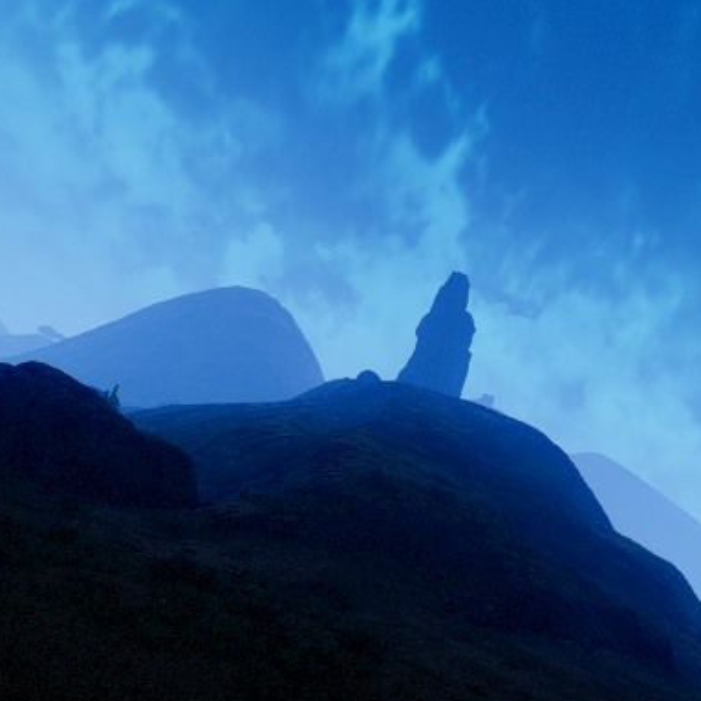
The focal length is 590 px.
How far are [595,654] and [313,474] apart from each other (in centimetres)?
1966

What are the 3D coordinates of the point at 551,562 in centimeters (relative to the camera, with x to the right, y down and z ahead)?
(1447, 1519, 3929)

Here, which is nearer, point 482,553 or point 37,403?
point 37,403

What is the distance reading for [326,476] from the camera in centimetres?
3619

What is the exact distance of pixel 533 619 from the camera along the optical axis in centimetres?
2721

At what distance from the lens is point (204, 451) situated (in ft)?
181

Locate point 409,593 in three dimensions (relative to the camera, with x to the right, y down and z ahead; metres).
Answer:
(2.36, 9.91, 22.70)

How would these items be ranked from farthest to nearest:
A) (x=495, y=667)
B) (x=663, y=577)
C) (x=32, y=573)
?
(x=663, y=577) > (x=495, y=667) > (x=32, y=573)

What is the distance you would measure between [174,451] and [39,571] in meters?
17.7

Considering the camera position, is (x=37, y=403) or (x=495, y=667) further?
(x=37, y=403)

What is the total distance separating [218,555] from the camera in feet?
65.9

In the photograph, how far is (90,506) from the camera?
22.4 m

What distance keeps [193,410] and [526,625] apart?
57.4m

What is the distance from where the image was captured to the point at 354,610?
57.7 ft

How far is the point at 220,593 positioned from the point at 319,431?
160 feet

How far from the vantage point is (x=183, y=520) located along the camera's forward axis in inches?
975

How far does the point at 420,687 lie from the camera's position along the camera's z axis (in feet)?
34.7

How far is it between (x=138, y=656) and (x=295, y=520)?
778 inches

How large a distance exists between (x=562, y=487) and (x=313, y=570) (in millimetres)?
50196

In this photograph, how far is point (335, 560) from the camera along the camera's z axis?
24574 mm

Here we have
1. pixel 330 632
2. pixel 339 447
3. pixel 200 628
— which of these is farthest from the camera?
pixel 339 447

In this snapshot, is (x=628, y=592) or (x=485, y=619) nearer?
(x=485, y=619)

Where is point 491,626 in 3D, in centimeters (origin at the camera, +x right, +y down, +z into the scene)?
(634, 1247, 2460)
